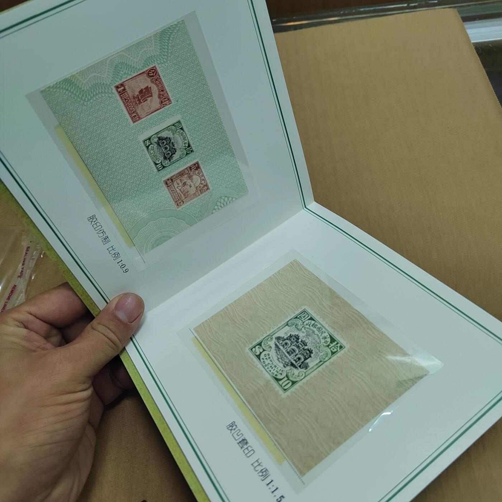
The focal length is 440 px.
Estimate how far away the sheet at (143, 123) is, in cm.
22.1
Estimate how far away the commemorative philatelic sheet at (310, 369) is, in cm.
21.8
